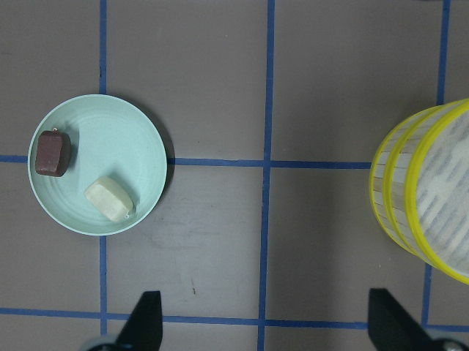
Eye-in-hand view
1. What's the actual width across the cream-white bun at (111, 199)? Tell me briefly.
It's about 4.4 cm across.
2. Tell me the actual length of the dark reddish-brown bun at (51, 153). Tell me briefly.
Somewhere around 6.2 cm.
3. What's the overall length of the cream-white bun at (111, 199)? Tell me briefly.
About 6.5 cm.
